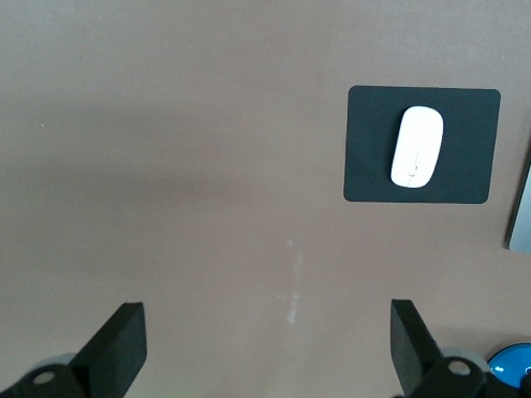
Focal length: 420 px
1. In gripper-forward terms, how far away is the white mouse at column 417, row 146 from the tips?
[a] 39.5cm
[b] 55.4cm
[a] 39.5cm
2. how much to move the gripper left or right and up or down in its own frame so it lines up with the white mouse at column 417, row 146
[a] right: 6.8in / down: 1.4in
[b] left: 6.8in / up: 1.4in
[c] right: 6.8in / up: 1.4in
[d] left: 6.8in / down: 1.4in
[c] right: 6.8in / up: 1.4in
